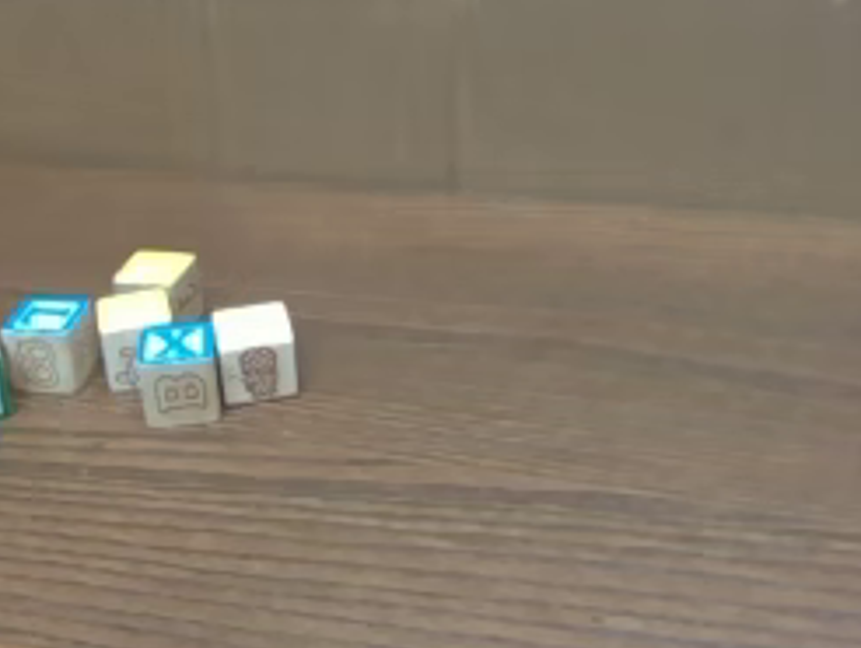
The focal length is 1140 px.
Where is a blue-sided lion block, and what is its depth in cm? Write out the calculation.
Position in the image: (176, 355)
Edge pixels: (171, 323), (184, 424)
Span in pixels = √((184 − 171)² + (424 − 323)²) = 102 px
Actual span ≈ 4.0 cm
Depth = focal length × actual span ÷ span in pixels = 1140 × 4.0 ÷ 102 = 44.7 cm
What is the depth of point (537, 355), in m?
0.49
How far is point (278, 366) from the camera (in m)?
0.46
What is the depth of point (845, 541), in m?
0.38
